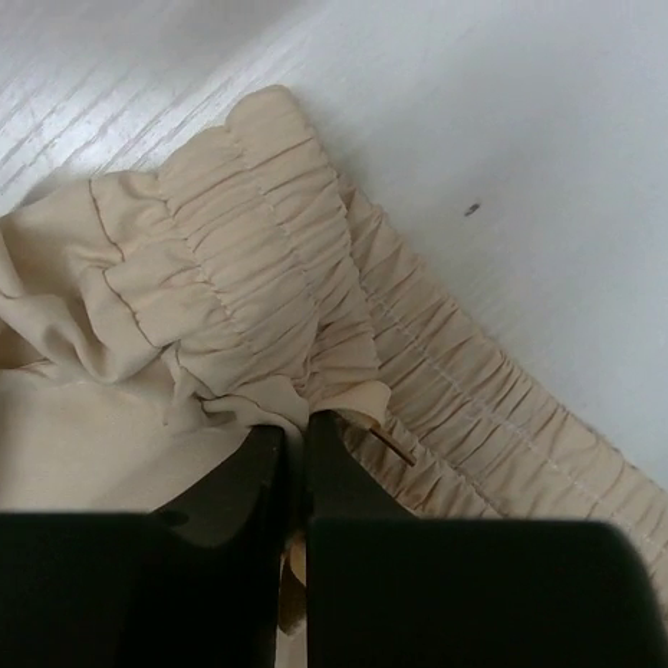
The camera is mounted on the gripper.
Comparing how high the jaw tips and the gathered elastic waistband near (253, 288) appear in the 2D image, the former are lower.
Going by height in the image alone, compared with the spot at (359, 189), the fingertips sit lower.
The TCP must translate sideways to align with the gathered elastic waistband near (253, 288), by 0.9 cm to the left.
